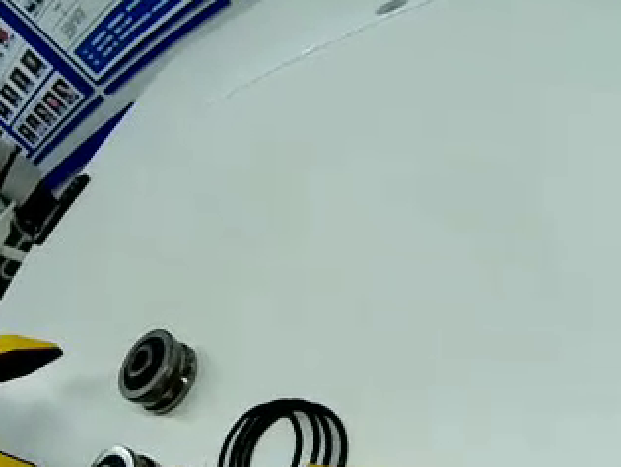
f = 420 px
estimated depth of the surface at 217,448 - 0.5 ft
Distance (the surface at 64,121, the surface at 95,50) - 2.6 ft
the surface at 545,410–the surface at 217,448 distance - 0.4 ft
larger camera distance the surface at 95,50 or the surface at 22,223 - the surface at 95,50
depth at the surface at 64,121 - 9.1 ft
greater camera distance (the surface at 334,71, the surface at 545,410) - the surface at 334,71
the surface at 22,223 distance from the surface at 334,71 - 7.2 ft
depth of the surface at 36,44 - 7.3 ft
